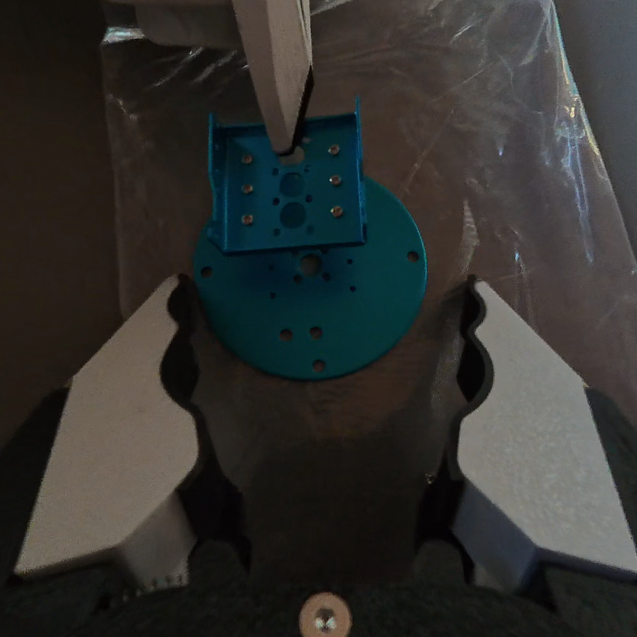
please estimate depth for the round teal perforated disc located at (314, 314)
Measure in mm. 146
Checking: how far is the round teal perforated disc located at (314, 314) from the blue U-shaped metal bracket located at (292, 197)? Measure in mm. 39
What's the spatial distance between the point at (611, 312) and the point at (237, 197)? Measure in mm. 131
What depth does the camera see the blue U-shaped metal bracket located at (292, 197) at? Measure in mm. 131
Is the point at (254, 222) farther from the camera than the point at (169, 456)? yes
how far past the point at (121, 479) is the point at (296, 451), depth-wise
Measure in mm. 67
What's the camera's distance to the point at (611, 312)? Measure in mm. 147
